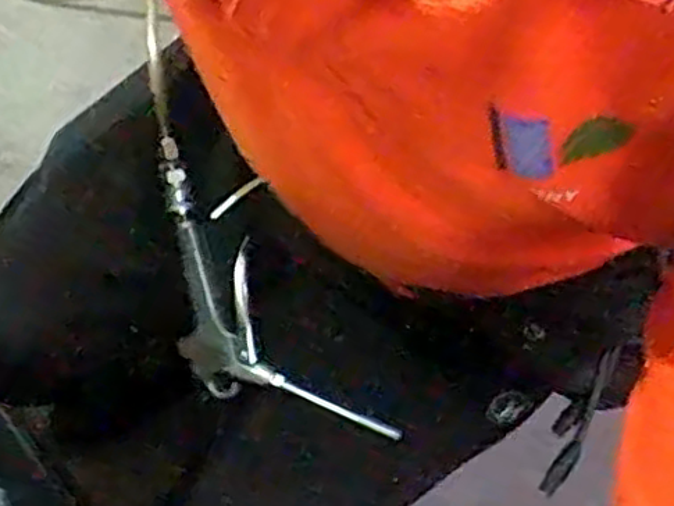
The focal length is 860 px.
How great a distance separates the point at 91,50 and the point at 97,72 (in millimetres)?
32

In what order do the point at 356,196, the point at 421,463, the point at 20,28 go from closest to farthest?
the point at 356,196 < the point at 421,463 < the point at 20,28

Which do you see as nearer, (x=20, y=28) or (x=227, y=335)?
(x=227, y=335)

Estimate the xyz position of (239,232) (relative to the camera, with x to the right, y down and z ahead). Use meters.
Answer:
(-0.066, -0.014, 0.576)

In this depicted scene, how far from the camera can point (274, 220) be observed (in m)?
0.574

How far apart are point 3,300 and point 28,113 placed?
66.2 cm

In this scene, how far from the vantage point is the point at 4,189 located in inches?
45.75

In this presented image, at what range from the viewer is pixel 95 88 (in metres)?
1.224

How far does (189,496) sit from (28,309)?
6.71 inches

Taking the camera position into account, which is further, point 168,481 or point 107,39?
point 107,39

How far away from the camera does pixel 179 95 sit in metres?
0.581

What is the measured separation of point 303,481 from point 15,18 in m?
0.855

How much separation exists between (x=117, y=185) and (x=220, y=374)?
0.500 ft

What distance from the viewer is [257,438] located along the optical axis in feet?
1.935

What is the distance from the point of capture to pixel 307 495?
0.581m

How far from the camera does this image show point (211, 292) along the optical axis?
1.931 ft

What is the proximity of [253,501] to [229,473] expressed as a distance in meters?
0.025

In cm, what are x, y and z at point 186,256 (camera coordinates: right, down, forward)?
(-10.4, 0.2, 59.3)

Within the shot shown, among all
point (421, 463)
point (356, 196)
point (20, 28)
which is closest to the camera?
point (356, 196)

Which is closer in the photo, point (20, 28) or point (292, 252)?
point (292, 252)

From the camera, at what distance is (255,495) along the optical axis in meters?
0.584

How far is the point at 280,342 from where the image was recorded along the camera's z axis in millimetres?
583

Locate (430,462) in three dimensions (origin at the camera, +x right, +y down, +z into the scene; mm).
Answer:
(62, 139, 567)
